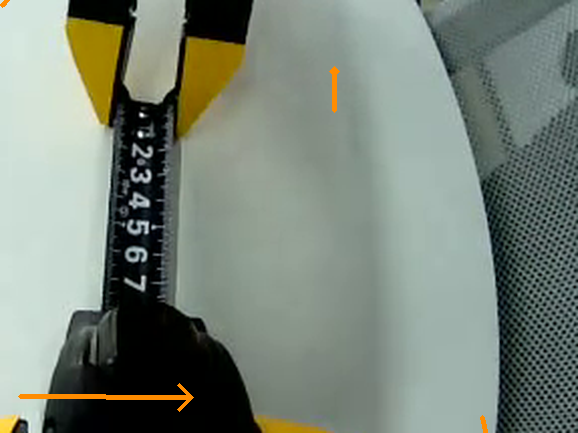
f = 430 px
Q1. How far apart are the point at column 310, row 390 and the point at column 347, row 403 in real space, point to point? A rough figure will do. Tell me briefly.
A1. Around 18 mm.

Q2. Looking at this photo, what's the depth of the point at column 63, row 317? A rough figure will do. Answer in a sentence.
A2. That's 130 mm.

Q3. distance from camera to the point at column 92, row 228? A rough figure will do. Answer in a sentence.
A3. That's 145 mm.

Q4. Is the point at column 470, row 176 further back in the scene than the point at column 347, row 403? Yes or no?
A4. Yes

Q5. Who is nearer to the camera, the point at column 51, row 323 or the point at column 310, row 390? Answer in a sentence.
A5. The point at column 51, row 323 is nearer the lens.

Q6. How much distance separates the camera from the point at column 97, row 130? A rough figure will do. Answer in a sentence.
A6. That's 158 mm.

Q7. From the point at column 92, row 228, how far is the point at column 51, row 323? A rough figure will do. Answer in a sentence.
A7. The distance is about 39 mm.

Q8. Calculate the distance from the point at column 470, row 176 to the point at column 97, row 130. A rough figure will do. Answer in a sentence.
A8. That's roughly 201 mm.

